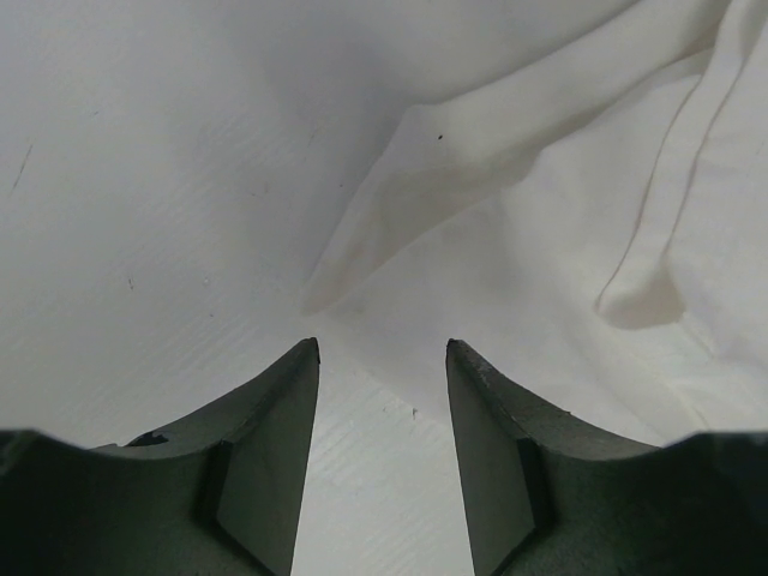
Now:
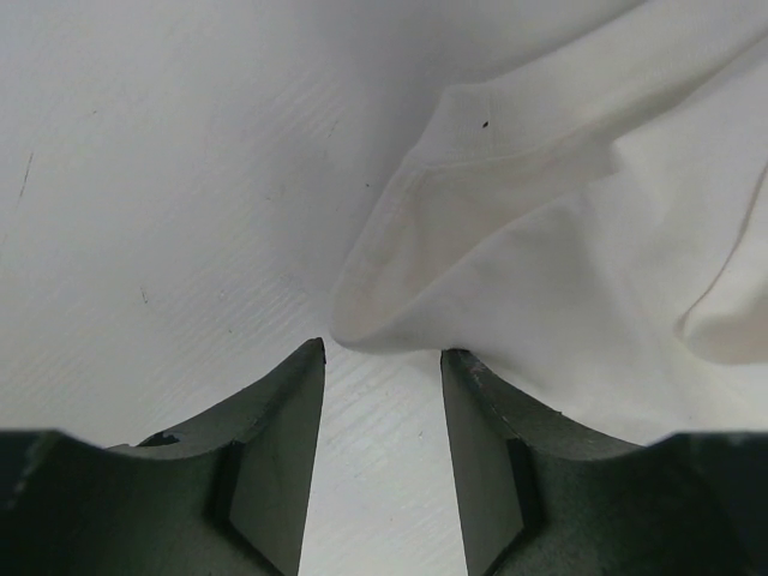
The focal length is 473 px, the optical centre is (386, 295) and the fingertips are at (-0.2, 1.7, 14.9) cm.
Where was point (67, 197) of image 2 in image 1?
[62, 188]
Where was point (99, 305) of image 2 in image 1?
[84, 291]
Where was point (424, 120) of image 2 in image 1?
[389, 134]
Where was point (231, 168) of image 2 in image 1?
[219, 168]
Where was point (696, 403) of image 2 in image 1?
[610, 370]
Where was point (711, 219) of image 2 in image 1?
[614, 215]
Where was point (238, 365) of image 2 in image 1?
[217, 348]
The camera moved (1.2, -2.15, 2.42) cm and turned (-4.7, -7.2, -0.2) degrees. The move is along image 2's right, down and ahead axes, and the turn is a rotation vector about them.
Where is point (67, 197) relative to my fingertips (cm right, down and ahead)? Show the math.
In image 1: (62, 188)
Lens distortion: small
Without the rotation = (62, 188) rotated by (4.7, 7.2, 0.2) degrees = (138, 155)
Parallax in x = 138 - 67 = 71 px
Pixels from centre = 138 - 386 = -248 px
Depth = (focal length * move right - pixels from centre * move ahead) / parallax = (473 * 1.2 - (-248) * 2.42) / 71 = (567.6 - (-600.16)) / 71 = 1167.76 / 71 = 16.4 cm
Right of the camera ≈ -11.2 cm
Down from the camera ≈ -3.5 cm
From the fingertips = (right, down, depth) - fingertips = (-11.2, -3.5, 16.4) - (-0.2, 1.7, 14.9) = (-11.0, -5.2, 1.5) cm
Would the fingertips close on that exact spot? no
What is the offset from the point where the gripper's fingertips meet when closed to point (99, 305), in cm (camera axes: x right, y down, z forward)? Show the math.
In image 1: (84, 291)
Lens distortion: small
Without the rotation = (84, 291) rotated by (4.7, 7.2, 0.2) degrees = (161, 253)
Parallax in x = 161 - 99 = 62 px
Pixels from centre = 161 - 386 = -225 px
Depth = (focal length * move right - pixels from centre * move ahead) / parallax = (473 * 1.2 - (-225) * 2.42) / 62 = (567.6 - (-544.5)) / 62 = 1112.1 / 62 = 17.9 cm
Right of the camera = (x - centre x) * depth / focal length = (99 - 386) * 17.9 / 473 = -10.9 cm
Down from the camera = (y - centre y) * depth / focal length = (305 - 295) * 17.9 / 473 = 0.4 cm
From the fingertips = (right, down, depth) - fingertips = (-10.9, 0.4, 17.9) - (-0.2, 1.7, 14.9) = (-10.7, -1.3, 3.0) cm
Would the fingertips close on that exact spot? no
